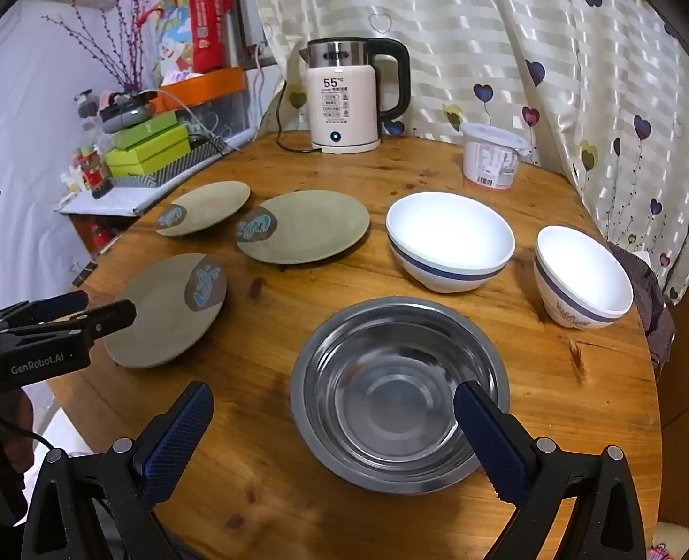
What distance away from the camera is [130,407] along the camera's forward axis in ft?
0.574

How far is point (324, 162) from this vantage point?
495 millimetres

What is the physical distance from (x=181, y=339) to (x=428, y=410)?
20.5 centimetres

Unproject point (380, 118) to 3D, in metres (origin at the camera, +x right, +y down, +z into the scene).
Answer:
(0.074, -0.322, 0.509)

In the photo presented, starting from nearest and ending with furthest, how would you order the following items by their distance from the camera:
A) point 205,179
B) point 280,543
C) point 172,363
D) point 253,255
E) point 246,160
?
point 280,543 → point 172,363 → point 253,255 → point 205,179 → point 246,160

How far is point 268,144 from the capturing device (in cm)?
61.2

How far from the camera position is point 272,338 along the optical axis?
0.226 meters

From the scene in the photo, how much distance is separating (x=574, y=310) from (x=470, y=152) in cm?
31.6

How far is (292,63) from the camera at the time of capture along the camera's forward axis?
0.530 m

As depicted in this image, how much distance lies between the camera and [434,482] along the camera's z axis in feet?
0.357

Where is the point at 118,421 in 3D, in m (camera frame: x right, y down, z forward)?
(-0.189, 0.116, 0.164)

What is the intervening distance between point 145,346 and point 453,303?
0.285m

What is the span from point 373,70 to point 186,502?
2.120 ft

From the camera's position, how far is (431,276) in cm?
20.7

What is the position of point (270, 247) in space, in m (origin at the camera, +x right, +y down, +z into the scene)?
(-0.077, -0.035, 0.295)

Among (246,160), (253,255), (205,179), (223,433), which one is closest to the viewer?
(223,433)

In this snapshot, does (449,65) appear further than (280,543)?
Yes

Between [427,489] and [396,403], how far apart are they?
74 millimetres

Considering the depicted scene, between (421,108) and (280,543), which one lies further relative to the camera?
(421,108)

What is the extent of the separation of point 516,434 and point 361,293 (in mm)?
199

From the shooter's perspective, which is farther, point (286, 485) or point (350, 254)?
point (350, 254)

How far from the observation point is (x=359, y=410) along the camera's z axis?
17.5 cm

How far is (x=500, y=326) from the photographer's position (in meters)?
0.221
